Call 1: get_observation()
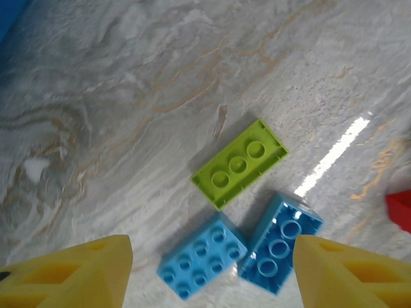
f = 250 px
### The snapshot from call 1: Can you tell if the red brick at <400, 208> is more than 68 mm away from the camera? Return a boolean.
true

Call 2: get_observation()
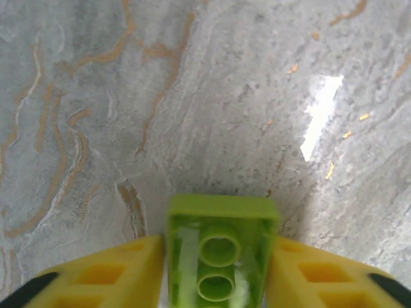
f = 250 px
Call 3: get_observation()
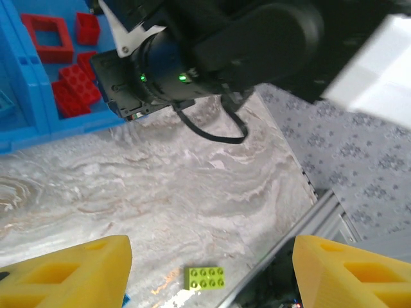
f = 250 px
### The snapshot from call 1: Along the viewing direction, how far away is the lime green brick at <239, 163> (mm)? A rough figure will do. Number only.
175

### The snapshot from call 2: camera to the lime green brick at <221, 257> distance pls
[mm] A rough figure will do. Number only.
78

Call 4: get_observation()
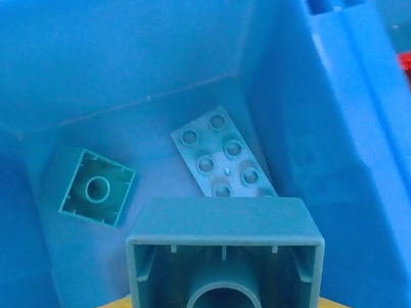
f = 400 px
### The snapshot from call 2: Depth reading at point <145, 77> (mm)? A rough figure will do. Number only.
70

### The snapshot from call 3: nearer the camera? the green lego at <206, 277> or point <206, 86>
point <206, 86>

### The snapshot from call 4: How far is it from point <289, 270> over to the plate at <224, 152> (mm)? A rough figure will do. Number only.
135

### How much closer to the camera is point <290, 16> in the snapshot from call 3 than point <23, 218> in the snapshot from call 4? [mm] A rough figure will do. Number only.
96

